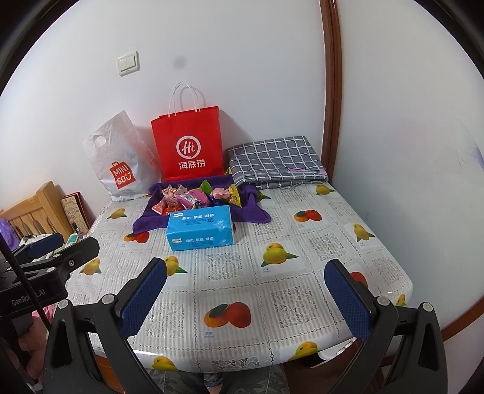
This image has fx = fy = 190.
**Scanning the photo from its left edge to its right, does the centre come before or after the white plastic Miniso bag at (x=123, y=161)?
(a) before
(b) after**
(b) after

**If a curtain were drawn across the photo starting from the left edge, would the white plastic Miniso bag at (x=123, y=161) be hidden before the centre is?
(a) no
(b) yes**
(b) yes

